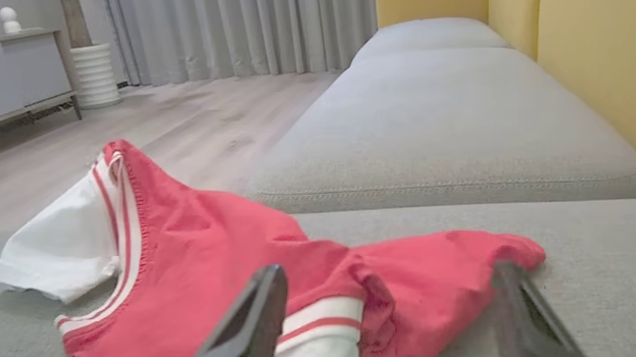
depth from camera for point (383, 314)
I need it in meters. 0.22 meters
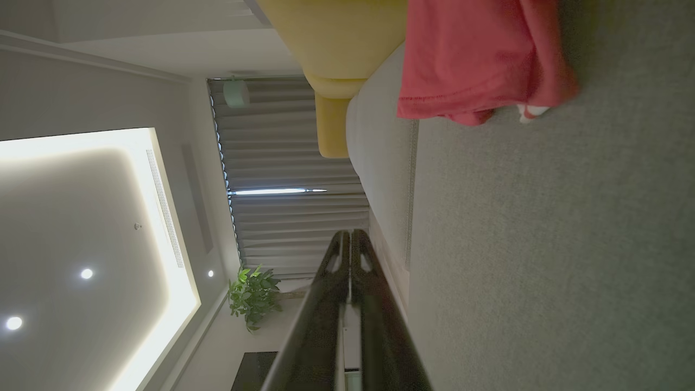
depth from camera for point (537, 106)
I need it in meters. 0.13 meters
